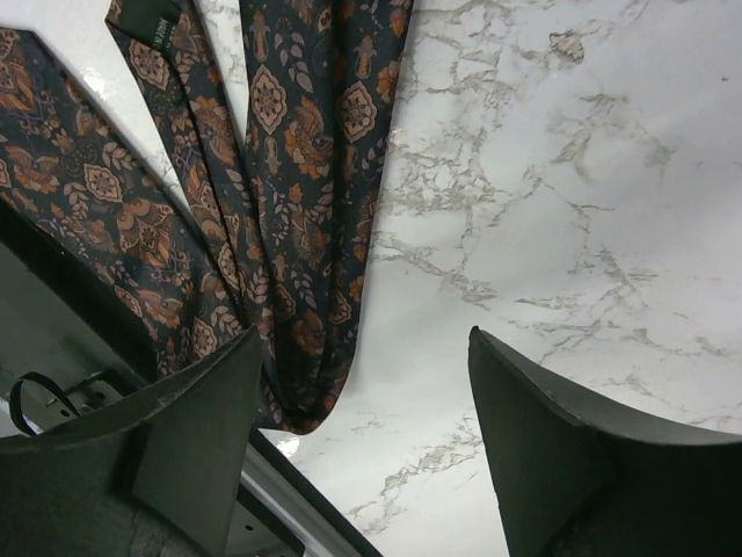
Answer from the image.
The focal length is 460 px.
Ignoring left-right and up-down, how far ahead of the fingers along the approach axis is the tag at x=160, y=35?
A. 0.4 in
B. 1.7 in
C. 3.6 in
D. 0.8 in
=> C
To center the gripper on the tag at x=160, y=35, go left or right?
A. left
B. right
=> A
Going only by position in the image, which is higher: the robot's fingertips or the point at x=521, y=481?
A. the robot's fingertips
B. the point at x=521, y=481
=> A
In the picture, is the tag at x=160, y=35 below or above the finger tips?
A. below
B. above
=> B
